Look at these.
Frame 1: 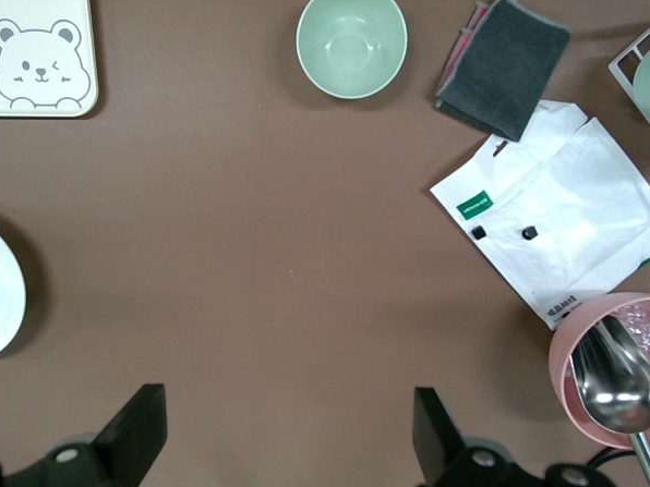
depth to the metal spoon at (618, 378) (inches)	20.4
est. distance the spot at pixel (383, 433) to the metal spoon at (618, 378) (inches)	12.3
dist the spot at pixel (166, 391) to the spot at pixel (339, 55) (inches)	19.9
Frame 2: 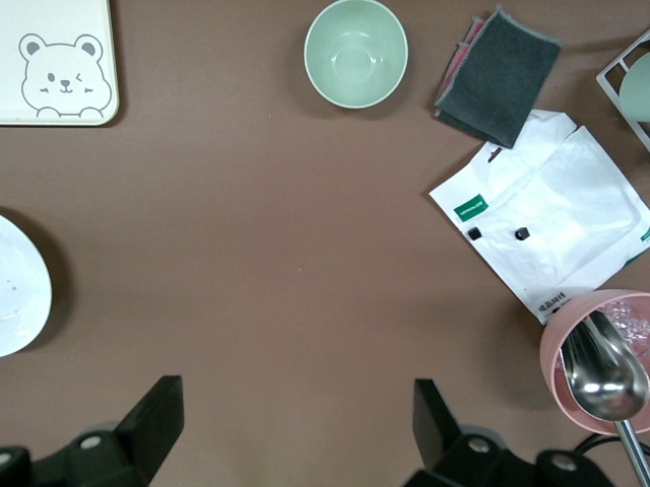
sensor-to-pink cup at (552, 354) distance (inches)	20.2
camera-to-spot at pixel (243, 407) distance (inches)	23.8
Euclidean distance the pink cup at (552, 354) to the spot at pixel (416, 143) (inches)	13.0
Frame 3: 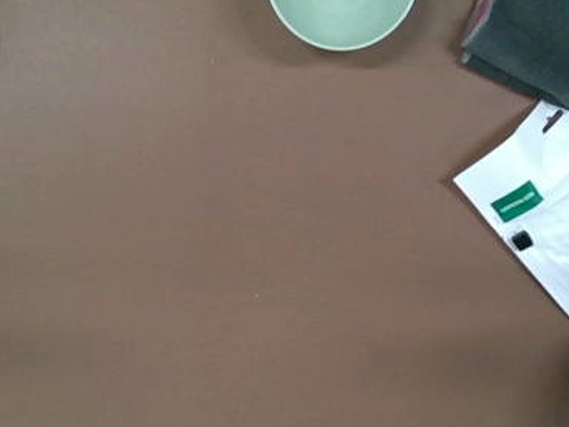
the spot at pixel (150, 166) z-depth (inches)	21.4
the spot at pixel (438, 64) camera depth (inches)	20.6
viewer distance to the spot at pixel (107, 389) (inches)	22.6
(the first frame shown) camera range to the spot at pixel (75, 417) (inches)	23.8
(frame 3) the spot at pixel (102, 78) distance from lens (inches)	21.0
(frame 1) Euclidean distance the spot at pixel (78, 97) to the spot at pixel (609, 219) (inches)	26.9
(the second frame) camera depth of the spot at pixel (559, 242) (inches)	21.3
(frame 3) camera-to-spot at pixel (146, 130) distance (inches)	21.2
